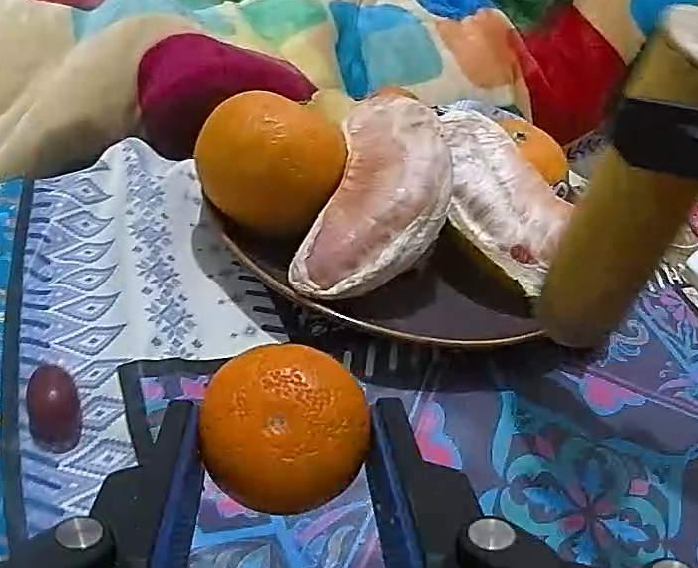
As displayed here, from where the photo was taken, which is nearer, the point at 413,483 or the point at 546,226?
the point at 413,483

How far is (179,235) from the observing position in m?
0.267

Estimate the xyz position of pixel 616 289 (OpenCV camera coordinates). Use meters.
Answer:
(0.084, 0.002, 0.180)

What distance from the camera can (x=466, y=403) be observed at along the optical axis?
22.9 centimetres

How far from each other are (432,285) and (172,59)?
0.913ft

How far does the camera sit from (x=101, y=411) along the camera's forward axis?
0.197m

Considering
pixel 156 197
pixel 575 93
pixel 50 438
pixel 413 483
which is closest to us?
pixel 413 483

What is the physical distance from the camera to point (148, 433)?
0.193m

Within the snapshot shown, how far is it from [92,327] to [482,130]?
18.9 centimetres

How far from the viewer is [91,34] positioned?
428 mm

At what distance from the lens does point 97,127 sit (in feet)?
1.339

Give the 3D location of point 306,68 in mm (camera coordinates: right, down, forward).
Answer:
(-35, -190, 518)

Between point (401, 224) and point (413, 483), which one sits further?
point (401, 224)

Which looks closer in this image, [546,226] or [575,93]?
[546,226]

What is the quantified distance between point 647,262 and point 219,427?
135 millimetres

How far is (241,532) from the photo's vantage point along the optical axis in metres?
0.175

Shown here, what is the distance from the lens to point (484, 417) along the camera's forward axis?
0.225 m

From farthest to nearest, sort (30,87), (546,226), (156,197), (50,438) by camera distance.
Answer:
1. (30,87)
2. (156,197)
3. (546,226)
4. (50,438)

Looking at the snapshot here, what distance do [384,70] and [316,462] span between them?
1.715 ft

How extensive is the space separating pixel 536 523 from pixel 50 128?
39.5 cm

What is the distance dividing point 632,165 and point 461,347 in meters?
0.096

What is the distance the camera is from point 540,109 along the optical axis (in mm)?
618

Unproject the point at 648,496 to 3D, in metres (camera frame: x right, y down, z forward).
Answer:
(0.119, 0.083, 0.210)
